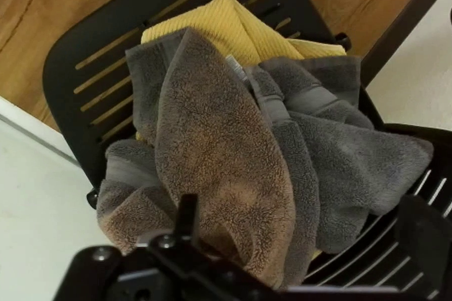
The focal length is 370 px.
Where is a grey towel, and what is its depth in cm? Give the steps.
Pixel: (269, 95)
Edges: (274, 82), (306, 269)
Size in the image = sqrt((306 - 274)^2 + (269 - 82)^2) = 190 px
Real size ≈ 22.6 cm
Depth = focal length * real size / size in the image = 370 * 22.6 / 190 = 44.0 cm
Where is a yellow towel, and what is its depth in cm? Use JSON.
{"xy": [224, 22], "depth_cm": 49.1}
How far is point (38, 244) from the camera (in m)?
1.10
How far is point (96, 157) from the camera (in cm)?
57.3
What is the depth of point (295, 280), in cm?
41.5
